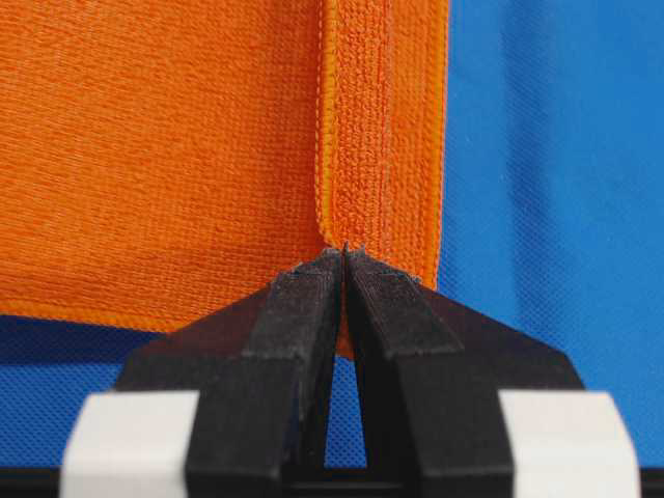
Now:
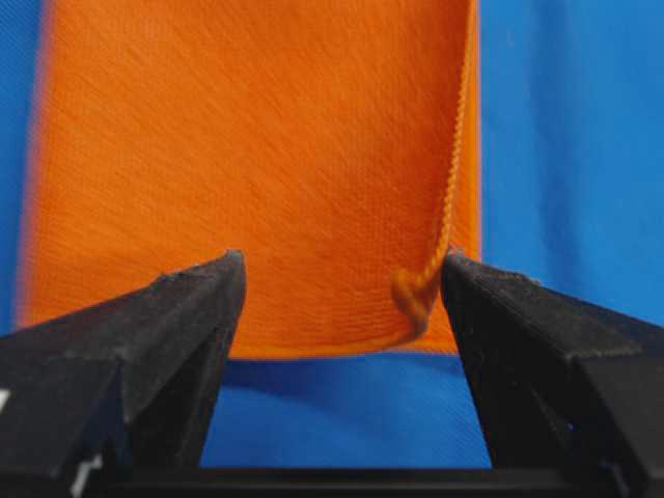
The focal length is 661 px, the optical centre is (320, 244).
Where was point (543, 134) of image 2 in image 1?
[512, 85]
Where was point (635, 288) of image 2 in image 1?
[604, 250]
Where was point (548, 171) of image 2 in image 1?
[517, 125]
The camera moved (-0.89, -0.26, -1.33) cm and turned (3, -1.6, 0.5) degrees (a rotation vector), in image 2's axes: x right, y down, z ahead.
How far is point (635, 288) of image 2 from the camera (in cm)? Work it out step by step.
Same point in image 1: (604, 250)
Lens distortion: small
Corrected for the turn = (604, 250) rotated by (-3, 1.6, -0.5) degrees = (627, 282)
Disparity in x = 627 - 635 = -8 px, too small to triangulate
Depth by eye ≈ 21.4 cm
